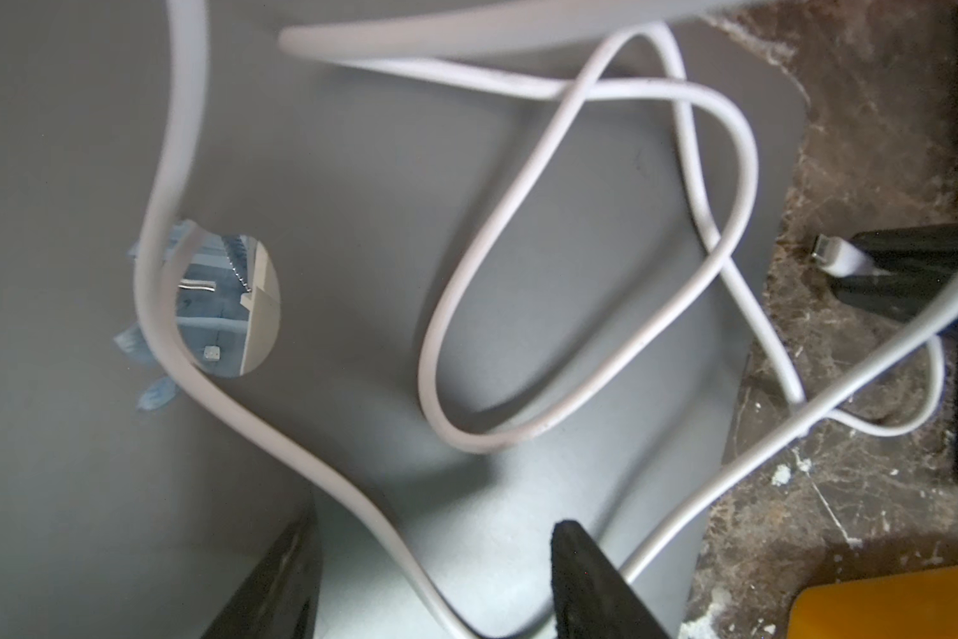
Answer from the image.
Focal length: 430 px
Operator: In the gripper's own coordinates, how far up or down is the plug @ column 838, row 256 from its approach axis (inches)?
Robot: 1.3 inches up.
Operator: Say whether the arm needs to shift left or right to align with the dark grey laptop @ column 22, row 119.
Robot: Left.
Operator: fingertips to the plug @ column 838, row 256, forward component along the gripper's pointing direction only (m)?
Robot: 0.083 metres.
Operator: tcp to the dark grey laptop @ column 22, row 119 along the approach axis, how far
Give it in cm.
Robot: 2.1 centimetres.
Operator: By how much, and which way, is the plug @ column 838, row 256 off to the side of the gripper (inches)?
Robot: 5.8 inches to the right.
